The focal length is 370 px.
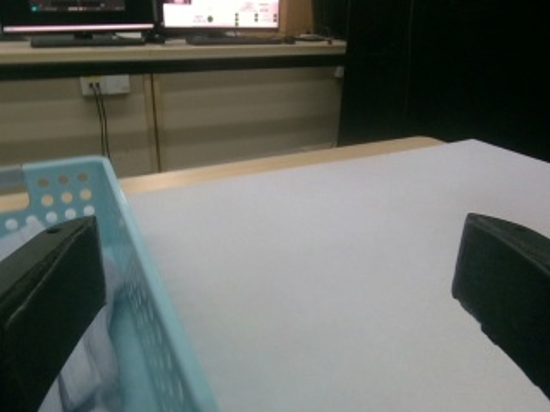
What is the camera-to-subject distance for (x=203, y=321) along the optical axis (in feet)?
0.857

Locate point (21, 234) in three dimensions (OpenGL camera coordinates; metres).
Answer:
(-0.164, -0.018, -0.226)

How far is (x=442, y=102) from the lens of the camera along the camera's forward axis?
1366 millimetres

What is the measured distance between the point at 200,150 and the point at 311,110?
23.41 inches

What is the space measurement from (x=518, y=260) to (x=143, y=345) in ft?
0.657

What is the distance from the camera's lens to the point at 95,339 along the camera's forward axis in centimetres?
20.0

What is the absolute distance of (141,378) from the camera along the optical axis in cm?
21.0

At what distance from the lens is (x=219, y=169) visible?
1.865 ft

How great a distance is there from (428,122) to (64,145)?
53.24 inches

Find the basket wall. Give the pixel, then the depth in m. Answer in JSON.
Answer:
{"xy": [83, 184], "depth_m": 0.302}

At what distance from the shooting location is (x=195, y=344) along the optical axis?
0.242m

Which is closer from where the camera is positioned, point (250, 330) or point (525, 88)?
point (250, 330)

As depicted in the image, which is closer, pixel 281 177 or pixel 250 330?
pixel 250 330

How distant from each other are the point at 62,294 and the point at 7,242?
0.193 metres

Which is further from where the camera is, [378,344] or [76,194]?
[76,194]

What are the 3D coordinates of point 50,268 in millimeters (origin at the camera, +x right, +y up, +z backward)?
(-43, -12, -67)

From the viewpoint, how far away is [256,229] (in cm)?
37.7

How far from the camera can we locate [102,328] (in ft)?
0.684
